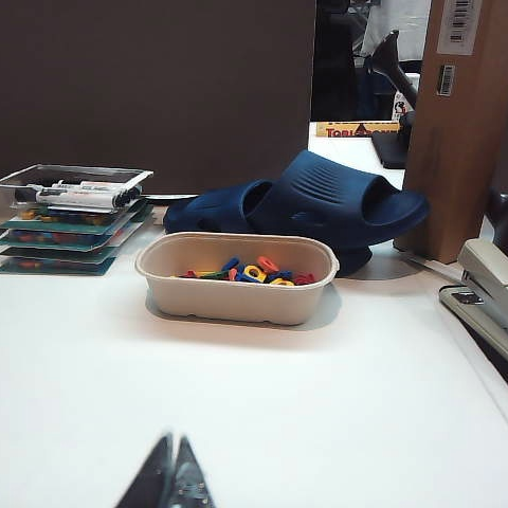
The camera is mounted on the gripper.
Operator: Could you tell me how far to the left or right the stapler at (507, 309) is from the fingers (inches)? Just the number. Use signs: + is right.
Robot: 9.4
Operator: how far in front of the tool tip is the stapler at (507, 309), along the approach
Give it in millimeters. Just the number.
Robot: 253
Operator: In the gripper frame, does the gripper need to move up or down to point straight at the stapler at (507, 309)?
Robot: down
